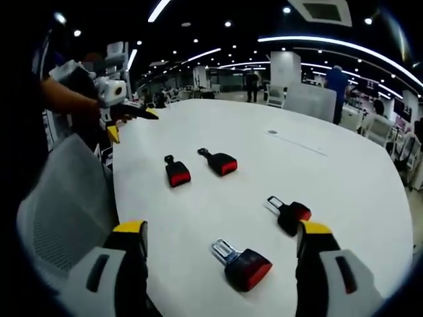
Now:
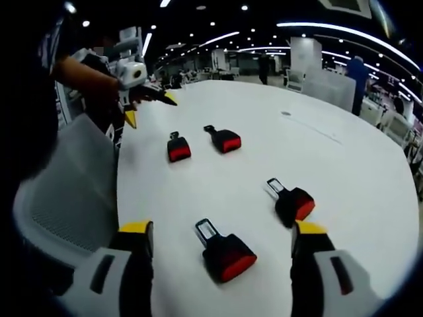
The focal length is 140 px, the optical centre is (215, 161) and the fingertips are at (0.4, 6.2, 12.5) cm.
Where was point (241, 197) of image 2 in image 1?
[246, 216]
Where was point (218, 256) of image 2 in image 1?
[239, 269]
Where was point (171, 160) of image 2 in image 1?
[172, 185]
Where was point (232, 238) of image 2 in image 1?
[249, 252]
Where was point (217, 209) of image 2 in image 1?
[225, 229]
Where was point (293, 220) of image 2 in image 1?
[295, 229]
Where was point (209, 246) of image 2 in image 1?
[228, 262]
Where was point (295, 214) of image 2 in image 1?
[296, 225]
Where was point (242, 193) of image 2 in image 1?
[246, 212]
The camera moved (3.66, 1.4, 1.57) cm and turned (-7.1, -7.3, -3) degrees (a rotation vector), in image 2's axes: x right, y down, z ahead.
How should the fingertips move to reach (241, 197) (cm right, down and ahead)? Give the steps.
Match in image 1: (246, 216)
Lens distortion: small
With the camera's turn undone = (246, 216) rotated by (7.1, 7.3, 3) degrees = (261, 200)
Disparity in x = 261 - 241 = 20 px
Pixels from centre = 261 - 215 = 46 px
Depth = (focal length * move right - pixels from centre * move ahead) / disparity = (140 * 3.66 - 46 * 1.57) / 20 = (512.4 - 72.22) / 20 = 440.18 / 20 = 22.0 cm
Right of the camera: about 4.3 cm
Down from the camera: about 6.0 cm
From the fingertips = (right, down, depth) - fingertips = (4.3, 6.0, 22.0) - (0.4, 6.2, 12.5) = (3.9, -0.2, 9.5) cm
If I closed now, would that point be between the fingertips? no
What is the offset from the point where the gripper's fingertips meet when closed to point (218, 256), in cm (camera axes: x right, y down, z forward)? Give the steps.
Match in image 1: (239, 269)
Lens distortion: too large to triangulate
Depth: about 11.7 cm
Right of the camera: about 0.3 cm
Down from the camera: about 9.6 cm
From the fingertips = (right, down, depth) - fingertips = (0.3, 9.6, 11.7) - (0.4, 6.2, 12.5) = (-0.1, 3.4, -0.8) cm
If I closed now, would that point be between the fingertips? no
